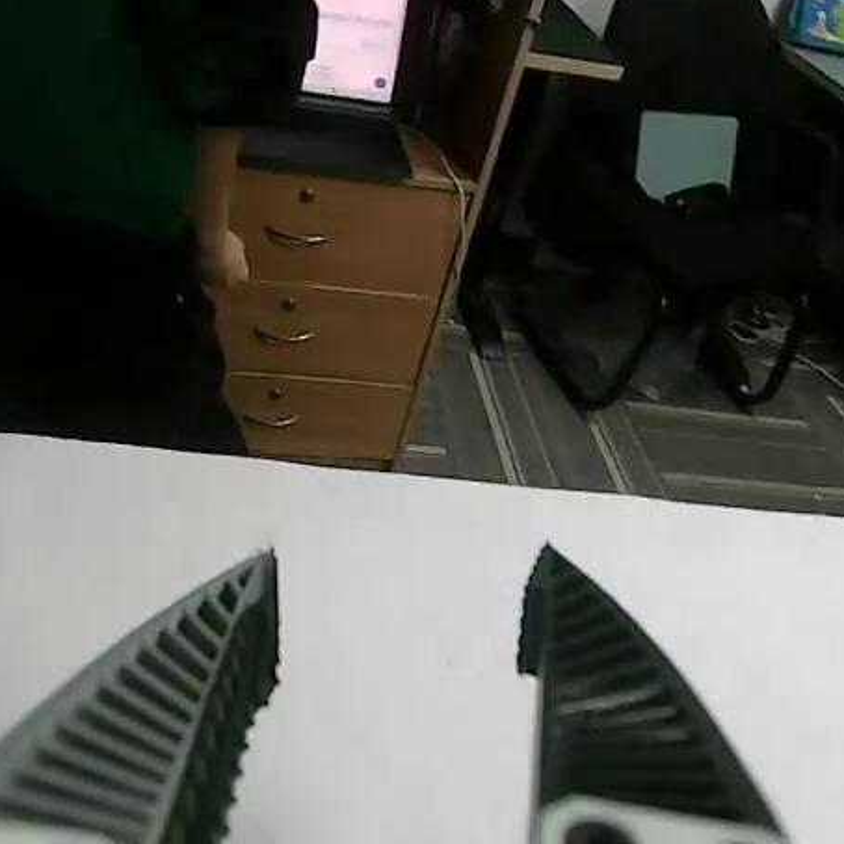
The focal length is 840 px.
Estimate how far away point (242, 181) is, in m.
1.067
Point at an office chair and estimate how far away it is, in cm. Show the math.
Location: (692, 175)
Endpoints: (541, 163), (822, 225)
Apparent size = sqrt((822 - 541)^2 + (225 - 163)^2) = 288 px
True size: about 53.5 cm
Depth = focal length * true size / apparent size = 840 * 53.5 / 288 = 156.0 cm
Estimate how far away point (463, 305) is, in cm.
193.2
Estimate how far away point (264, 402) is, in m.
1.347
